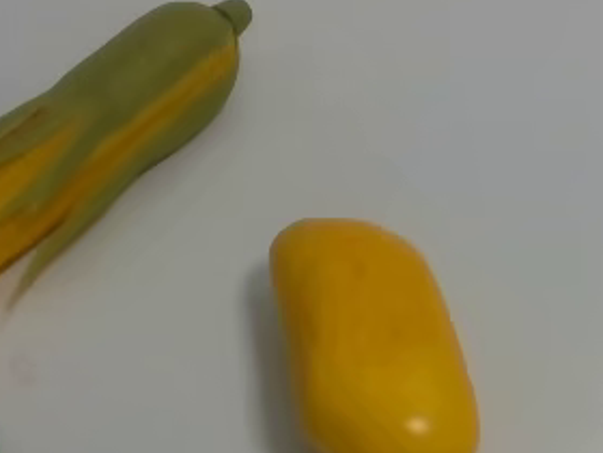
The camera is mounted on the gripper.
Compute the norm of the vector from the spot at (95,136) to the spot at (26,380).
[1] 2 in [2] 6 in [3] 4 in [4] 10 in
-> 3
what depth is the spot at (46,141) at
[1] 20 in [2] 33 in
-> 1
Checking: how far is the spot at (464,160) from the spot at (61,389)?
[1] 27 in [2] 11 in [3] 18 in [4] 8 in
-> 4
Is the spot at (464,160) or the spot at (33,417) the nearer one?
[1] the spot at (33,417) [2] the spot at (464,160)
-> 1
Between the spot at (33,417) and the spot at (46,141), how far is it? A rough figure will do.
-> 4 in
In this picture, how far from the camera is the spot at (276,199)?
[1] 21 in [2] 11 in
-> 1
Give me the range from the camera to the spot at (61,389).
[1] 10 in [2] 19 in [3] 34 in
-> 2
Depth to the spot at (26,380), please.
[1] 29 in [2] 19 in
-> 2
